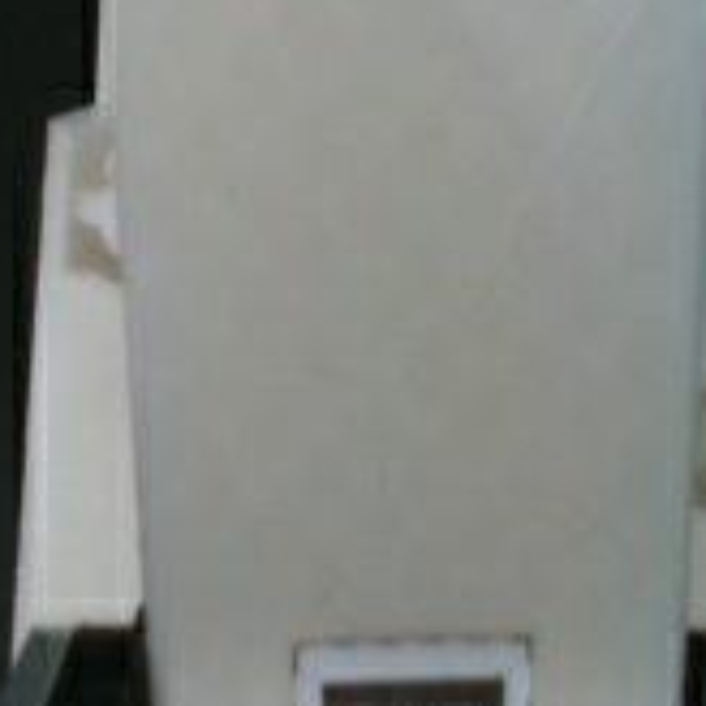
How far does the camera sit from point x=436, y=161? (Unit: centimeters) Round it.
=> ~7 cm
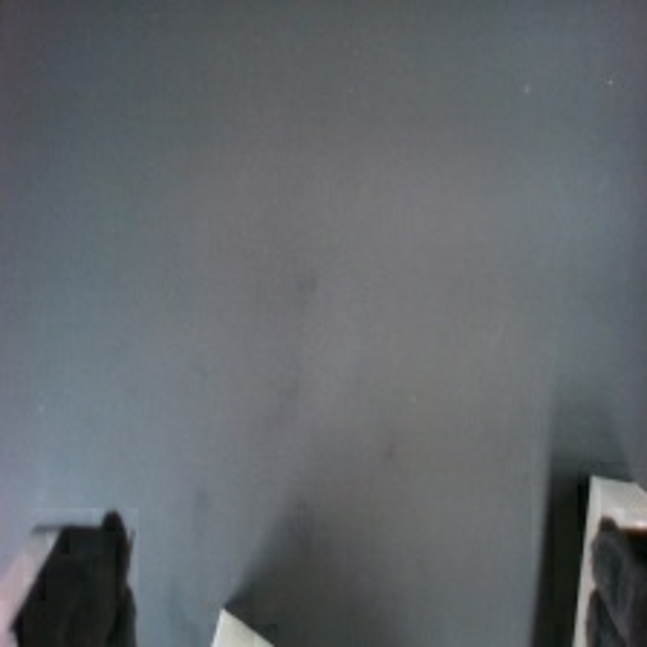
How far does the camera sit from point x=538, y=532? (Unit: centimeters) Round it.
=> ~20 cm
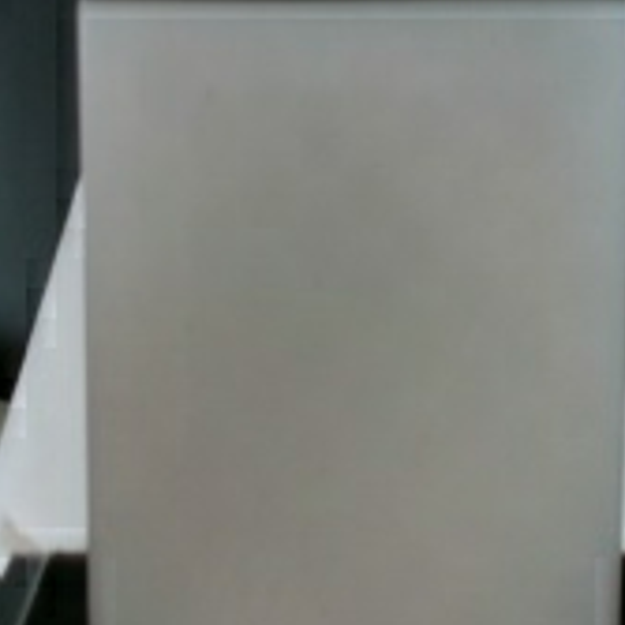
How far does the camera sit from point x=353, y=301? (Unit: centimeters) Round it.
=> ~7 cm
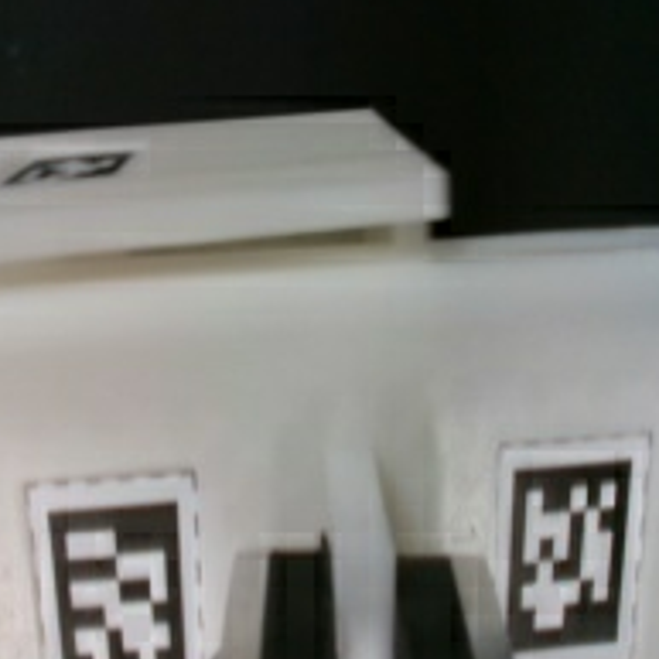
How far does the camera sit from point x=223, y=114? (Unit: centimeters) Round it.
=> ~13 cm
